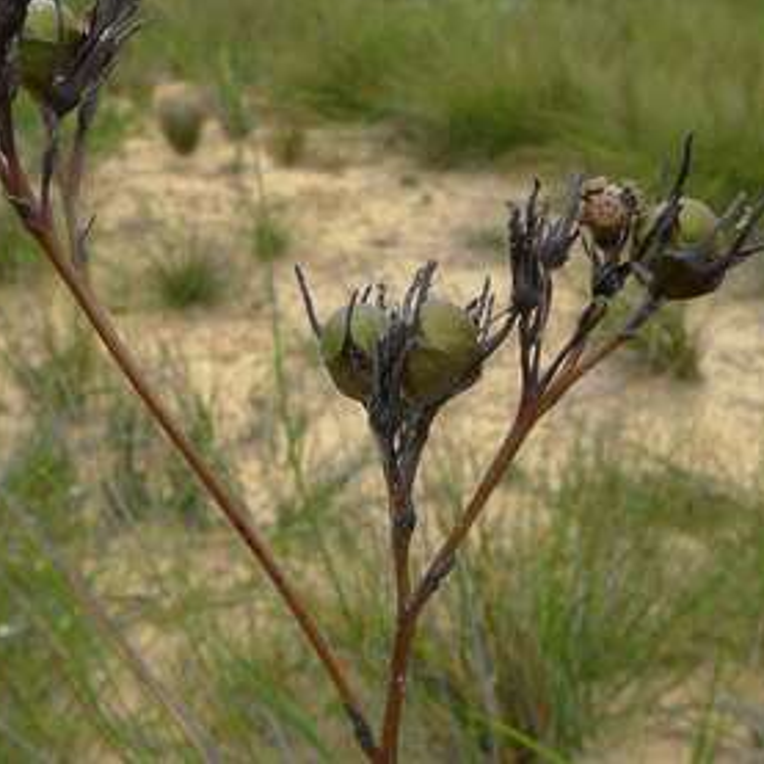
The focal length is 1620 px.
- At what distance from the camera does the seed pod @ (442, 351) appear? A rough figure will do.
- 7 inches
